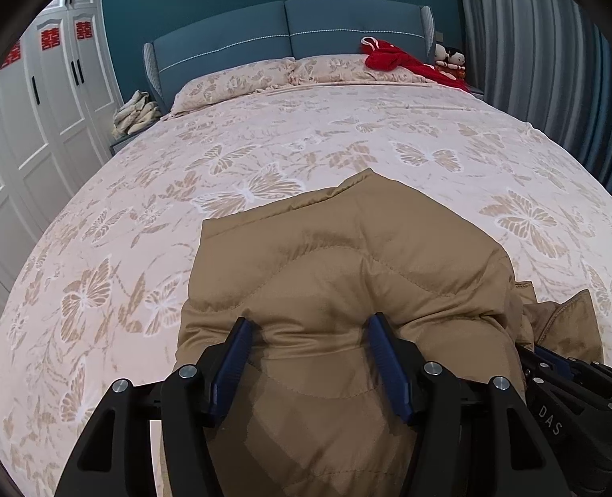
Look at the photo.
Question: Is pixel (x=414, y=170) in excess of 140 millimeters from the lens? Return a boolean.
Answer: true

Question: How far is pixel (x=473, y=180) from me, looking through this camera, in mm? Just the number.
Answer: 294

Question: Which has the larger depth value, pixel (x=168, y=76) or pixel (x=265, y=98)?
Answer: pixel (x=168, y=76)

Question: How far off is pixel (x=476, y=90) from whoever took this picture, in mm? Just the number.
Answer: 1144

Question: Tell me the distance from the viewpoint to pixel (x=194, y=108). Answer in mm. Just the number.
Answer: 1009

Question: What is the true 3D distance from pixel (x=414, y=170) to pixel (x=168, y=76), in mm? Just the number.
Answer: 1676

